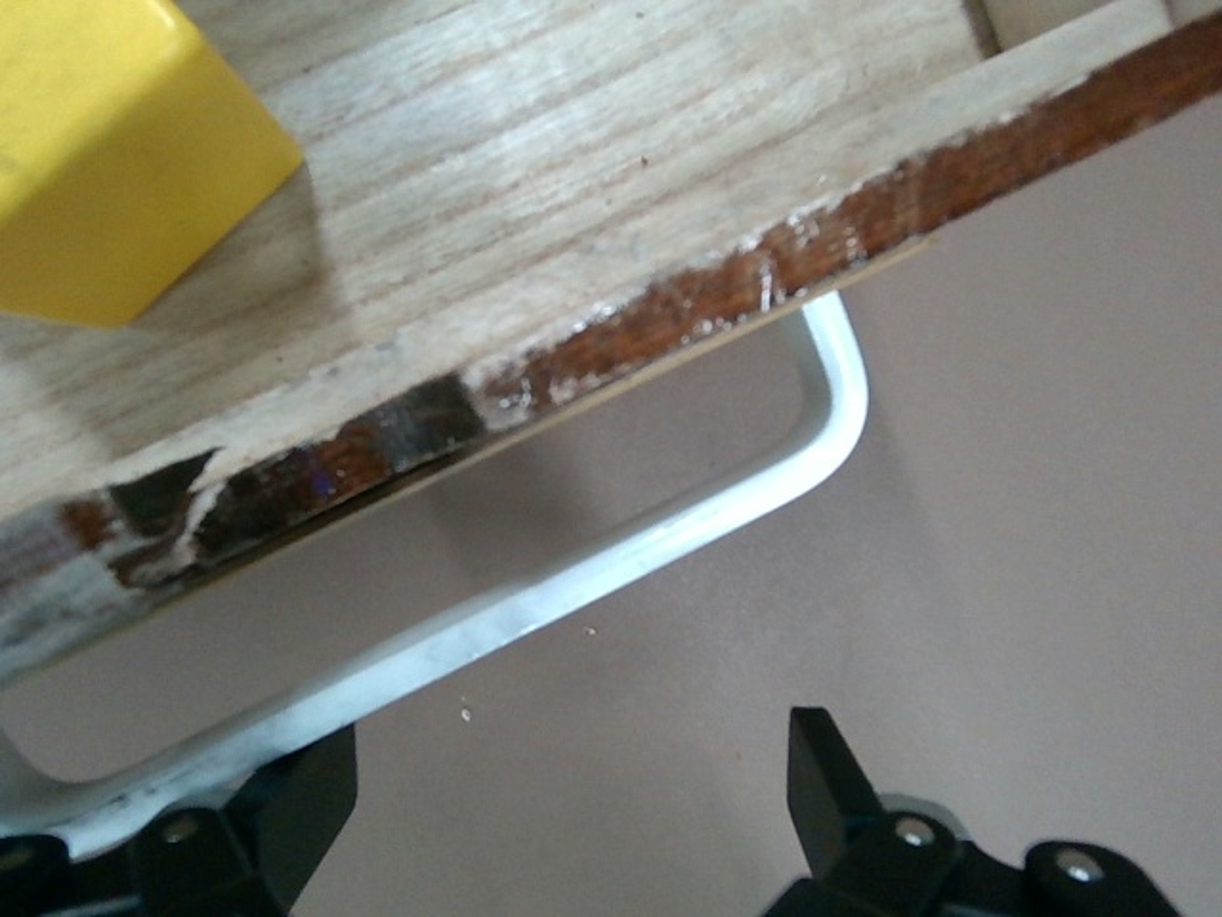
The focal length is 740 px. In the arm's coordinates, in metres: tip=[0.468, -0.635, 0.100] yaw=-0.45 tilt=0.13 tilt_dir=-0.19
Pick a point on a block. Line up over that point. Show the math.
Block: at (138, 148)
Spot straight below the gripper: (551, 621)
Offset right in the image ≈ -0.069 m
Offset up in the image ≈ 0.117 m
Image right, in the arm's axes = (cos(yaw), sin(yaw)) = (cos(-0.45), sin(-0.45)) = (0.900, -0.435)
Image up, in the arm's axes = (-sin(yaw), cos(yaw)) = (0.435, 0.900)
Move = offset right * image right + offset up * image up = -0.069 * (0.900, -0.435) + 0.117 * (0.435, 0.900) = (-0.011, 0.135) m
New position = tip + move = (0.468, -0.635) + (-0.011, 0.135) = (0.457, -0.500) m
Length of the move = sqrt((-0.011)^2 + 0.135^2) = 0.135 m
Lined up to begin with (within 0.02 m)? 0.135 >= 0.02, so no
